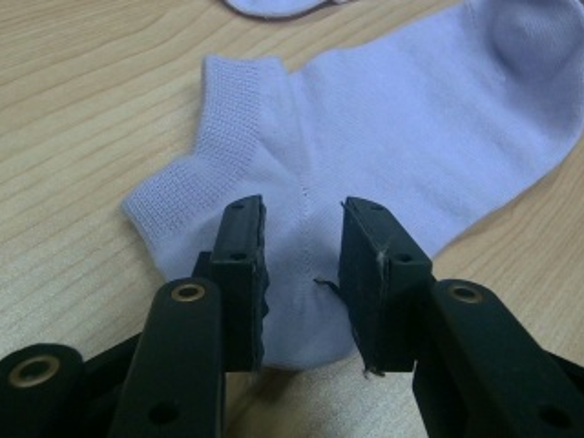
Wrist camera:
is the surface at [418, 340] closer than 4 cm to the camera no
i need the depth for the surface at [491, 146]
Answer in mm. roughly 148 mm
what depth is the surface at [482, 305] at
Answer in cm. roughly 6.6 cm
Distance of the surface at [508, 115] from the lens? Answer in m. roughly 0.155 m
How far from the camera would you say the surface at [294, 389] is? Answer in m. roughly 0.097 m
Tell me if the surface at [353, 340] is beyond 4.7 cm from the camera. yes
